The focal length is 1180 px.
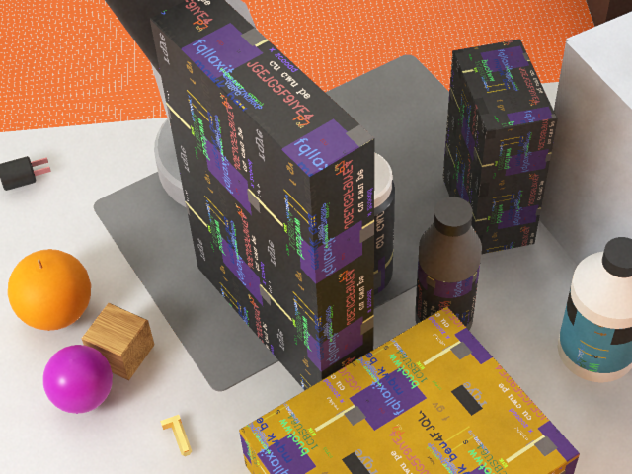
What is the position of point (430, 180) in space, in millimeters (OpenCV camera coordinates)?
(110, -55, 1142)

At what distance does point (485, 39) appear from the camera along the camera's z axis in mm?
2596

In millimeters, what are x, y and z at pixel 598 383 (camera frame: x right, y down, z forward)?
(240, 124, 1001)

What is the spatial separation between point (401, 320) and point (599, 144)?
0.233m

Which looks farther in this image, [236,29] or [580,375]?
[580,375]

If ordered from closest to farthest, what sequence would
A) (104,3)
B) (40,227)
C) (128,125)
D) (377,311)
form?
(377,311) → (40,227) → (128,125) → (104,3)

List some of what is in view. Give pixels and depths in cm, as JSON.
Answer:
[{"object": "hex key", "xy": [178, 434], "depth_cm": 97.6}, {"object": "box", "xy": [499, 142], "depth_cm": 96.5}]

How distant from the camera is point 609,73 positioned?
0.915 metres

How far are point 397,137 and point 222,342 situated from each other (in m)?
0.288

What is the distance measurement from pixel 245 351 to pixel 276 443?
140 mm

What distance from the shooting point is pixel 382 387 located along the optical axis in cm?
93.4

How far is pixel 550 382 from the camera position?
39.49 inches

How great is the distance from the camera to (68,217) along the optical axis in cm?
113.2

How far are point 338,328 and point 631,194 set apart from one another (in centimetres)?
25.8

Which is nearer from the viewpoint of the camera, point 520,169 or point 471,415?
point 471,415

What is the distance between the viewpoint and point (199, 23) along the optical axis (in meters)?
0.841

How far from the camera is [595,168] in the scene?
974 mm

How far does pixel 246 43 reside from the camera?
2.710 feet
